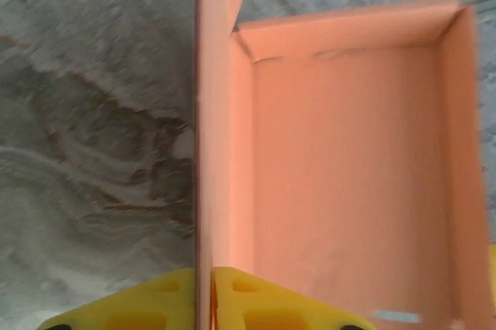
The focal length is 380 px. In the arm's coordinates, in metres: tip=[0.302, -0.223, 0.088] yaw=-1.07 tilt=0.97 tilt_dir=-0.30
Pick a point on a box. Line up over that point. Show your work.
Box: pixel (340, 183)
Where the gripper would land: (68, 260)
Offset right in the picture ≈ 0.123 m
Offset up in the picture ≈ 0.032 m
Picture right, in the arm's axes = (cos(yaw), sin(yaw)) = (cos(-1.07), sin(-1.07)) = (0.480, -0.877)
Picture up, in the arm's axes = (-sin(yaw), cos(yaw)) = (0.877, 0.480)
Move = offset right × picture right + offset up × picture up = 0.123 × (0.480, -0.877) + 0.032 × (0.877, 0.480) = (0.087, -0.093) m
Target = tip + move = (0.302, -0.223) + (0.087, -0.093) = (0.389, -0.316) m
Distance to move = √(0.087² + (-0.093)²) = 0.127 m
Lined up to begin with (within 0.02 m)? 0.127 ≥ 0.02, so no
